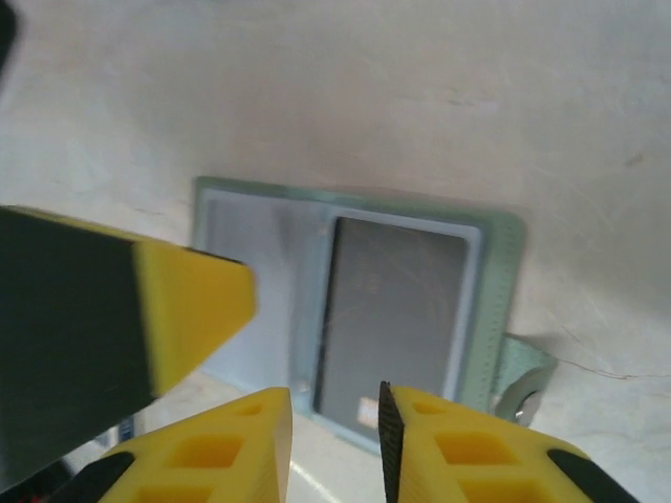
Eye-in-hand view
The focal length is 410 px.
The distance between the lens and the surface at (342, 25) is 16.7 cm.
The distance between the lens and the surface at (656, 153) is 11.6 cm.
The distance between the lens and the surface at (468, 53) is 14.2 cm.
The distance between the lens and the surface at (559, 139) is 12.9 cm.
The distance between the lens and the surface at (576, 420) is 13.2 cm.
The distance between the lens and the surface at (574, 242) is 12.9 cm.
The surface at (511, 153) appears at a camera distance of 13.7 cm.
